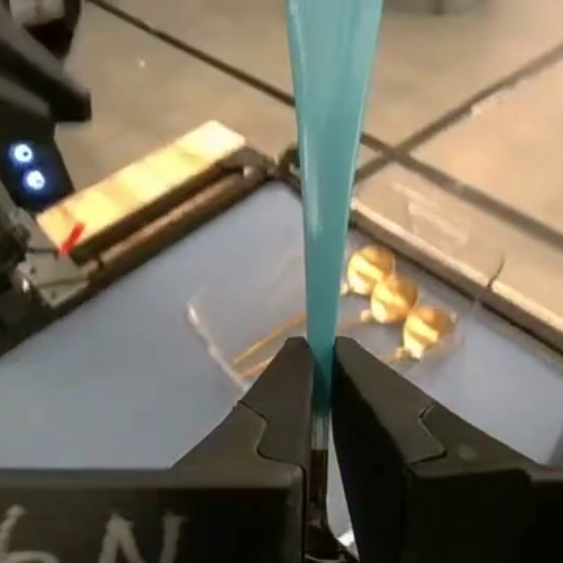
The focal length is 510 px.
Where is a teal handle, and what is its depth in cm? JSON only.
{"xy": [332, 24], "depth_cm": 8.2}
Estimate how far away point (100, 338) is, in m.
0.55
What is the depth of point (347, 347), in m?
0.10
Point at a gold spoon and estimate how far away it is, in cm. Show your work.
Position in the image: (432, 321)
Edges: (393, 353), (446, 310)
Size in pixels = sqrt((446 - 393)^2 + (353 - 310)^2) = 68 px
True size: about 6.9 cm
Depth = focal length * true size / size in pixels = 510 * 6.9 / 68 = 51.8 cm
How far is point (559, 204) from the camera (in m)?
1.86
